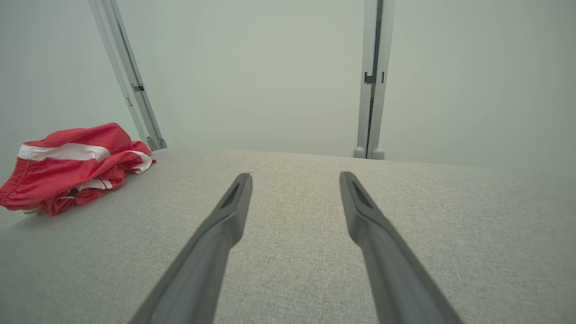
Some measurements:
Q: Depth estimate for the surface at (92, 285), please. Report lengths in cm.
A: 25.7 cm
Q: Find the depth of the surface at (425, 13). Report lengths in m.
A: 0.594 m
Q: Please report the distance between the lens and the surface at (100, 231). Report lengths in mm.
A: 333 mm
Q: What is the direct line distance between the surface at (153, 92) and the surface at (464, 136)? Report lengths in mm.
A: 1242 mm
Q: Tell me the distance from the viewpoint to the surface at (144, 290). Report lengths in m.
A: 0.244 m
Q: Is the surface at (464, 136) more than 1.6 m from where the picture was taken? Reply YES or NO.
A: NO
